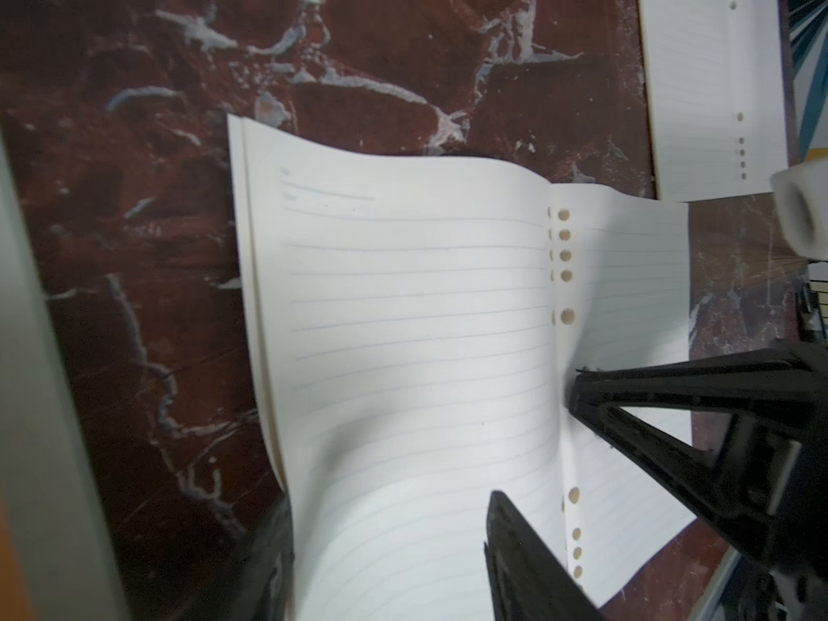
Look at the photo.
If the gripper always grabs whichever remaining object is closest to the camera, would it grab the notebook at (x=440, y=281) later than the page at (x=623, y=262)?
no
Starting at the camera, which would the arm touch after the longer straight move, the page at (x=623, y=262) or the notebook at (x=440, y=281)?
the page
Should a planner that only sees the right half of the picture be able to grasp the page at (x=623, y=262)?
yes
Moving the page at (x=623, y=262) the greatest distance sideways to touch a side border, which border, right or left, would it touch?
left
